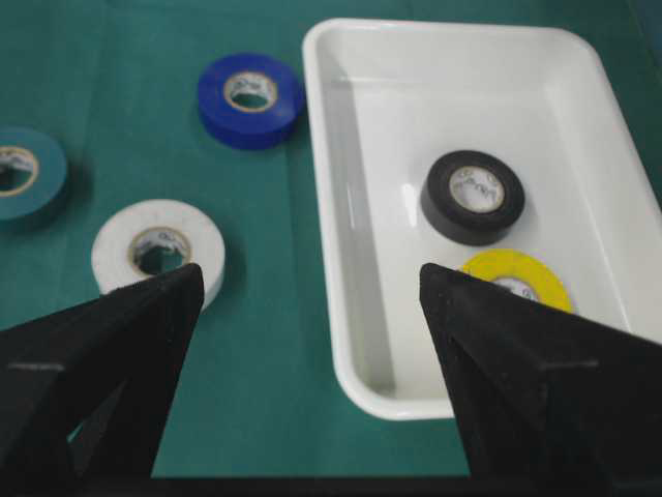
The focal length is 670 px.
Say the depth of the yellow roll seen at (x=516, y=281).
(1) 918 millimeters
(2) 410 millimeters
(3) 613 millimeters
2
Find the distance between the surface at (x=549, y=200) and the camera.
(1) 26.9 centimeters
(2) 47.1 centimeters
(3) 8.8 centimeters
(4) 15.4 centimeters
2
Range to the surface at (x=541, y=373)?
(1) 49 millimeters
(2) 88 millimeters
2
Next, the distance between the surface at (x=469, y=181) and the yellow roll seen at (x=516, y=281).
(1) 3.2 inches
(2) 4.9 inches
1
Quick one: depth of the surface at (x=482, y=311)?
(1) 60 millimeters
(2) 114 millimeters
2
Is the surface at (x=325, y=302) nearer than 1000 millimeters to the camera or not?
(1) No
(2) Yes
2
